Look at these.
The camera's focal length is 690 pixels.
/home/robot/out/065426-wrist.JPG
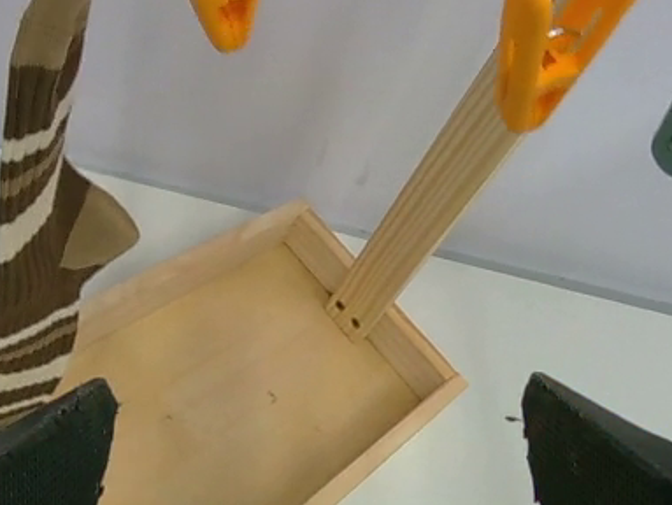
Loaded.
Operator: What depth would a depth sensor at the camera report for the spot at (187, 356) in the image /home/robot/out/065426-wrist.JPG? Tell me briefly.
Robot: Depth: 0.569 m.
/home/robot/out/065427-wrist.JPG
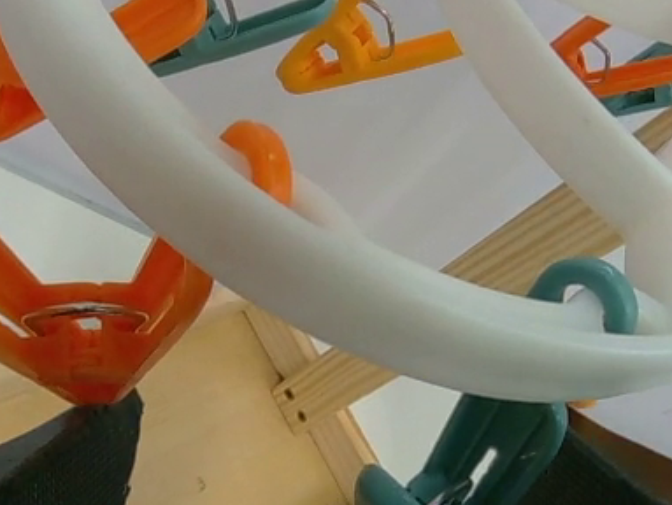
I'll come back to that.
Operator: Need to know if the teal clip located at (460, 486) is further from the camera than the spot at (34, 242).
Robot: Nope
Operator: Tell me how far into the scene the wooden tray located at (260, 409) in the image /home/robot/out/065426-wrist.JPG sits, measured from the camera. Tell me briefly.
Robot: Depth: 0.565 m.
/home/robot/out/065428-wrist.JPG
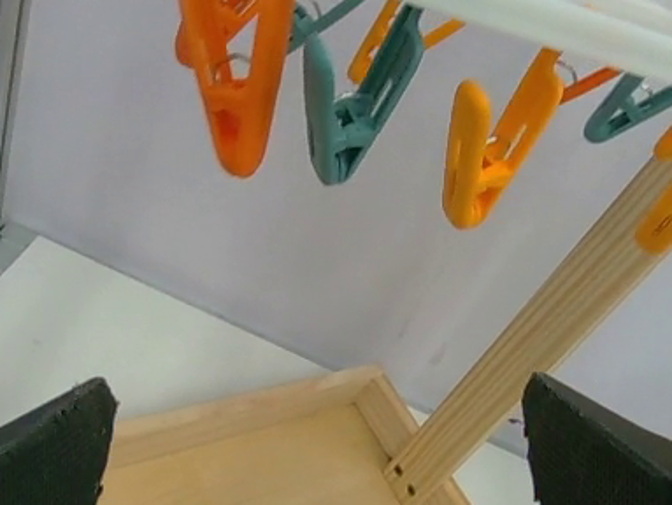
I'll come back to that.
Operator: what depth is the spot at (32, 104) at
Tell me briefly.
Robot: 0.638 m or so.
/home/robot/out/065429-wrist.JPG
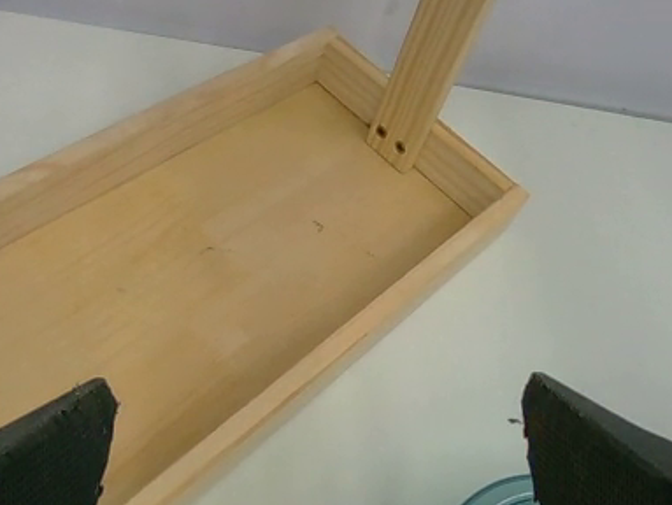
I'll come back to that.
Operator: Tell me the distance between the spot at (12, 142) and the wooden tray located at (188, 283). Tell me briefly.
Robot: Best guess: 0.183 m.
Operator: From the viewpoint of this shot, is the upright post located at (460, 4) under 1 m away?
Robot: Yep
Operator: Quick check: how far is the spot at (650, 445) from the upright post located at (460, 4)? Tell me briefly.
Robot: About 0.437 m, straight-line.
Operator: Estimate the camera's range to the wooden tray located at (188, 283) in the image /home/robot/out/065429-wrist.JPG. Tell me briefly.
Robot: Estimated at 0.490 m.
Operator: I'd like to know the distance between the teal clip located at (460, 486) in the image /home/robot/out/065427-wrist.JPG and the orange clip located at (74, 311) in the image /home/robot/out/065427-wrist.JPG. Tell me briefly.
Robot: About 0.070 m.
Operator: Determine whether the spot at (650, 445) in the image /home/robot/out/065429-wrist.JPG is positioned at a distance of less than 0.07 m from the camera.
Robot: Nope
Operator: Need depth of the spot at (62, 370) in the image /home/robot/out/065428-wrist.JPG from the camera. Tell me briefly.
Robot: That's 0.595 m.
